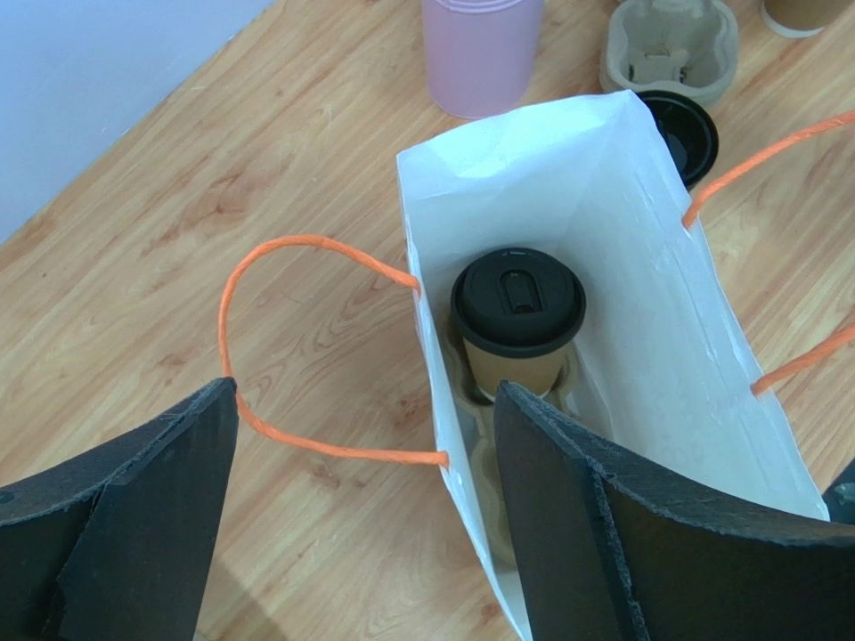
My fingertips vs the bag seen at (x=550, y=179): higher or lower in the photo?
lower
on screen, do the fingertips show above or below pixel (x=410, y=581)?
above
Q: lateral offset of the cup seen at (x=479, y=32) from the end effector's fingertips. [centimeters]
right: 8.8cm
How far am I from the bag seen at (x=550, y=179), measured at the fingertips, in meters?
0.221m
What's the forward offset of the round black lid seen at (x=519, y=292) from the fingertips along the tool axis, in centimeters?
18.3cm
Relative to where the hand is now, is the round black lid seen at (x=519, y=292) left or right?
right
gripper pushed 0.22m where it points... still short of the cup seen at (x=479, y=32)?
yes
